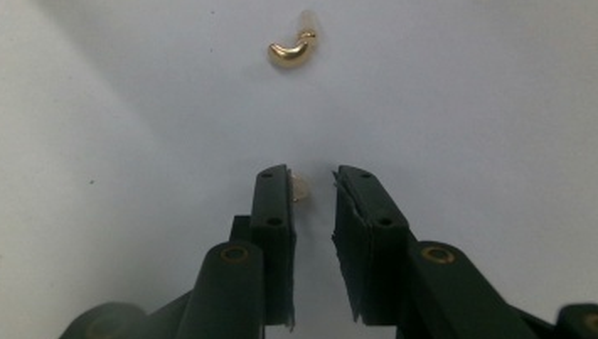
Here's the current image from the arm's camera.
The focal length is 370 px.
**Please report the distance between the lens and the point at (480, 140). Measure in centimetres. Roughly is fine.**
11cm.

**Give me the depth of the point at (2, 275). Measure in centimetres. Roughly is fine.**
12cm.

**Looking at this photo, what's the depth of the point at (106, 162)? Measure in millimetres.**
118mm.

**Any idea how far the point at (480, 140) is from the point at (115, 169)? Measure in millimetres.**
117mm.

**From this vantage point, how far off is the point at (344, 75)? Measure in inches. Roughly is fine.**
4in.

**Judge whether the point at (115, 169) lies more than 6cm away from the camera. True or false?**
True.

